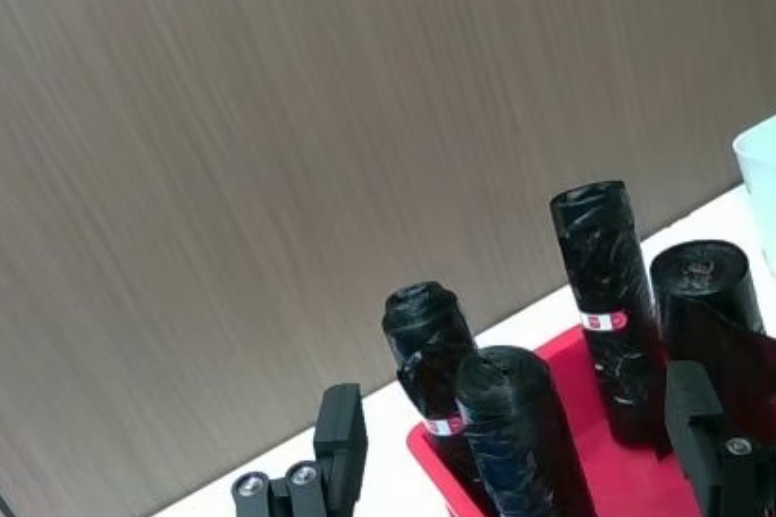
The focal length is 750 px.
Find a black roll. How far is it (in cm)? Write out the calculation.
Position in the image: (516, 427)
Edge pixels: (479, 469), (571, 440)
Size in the image = √((571 − 479)² + (469 − 440)²) = 96 px
Real size ≈ 3.9 cm
Depth = focal length × real size ÷ size in the image = 750 × 3.9 ÷ 96 = 30.5 cm
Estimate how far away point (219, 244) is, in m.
0.52
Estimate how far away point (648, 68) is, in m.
0.67
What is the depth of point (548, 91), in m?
0.62
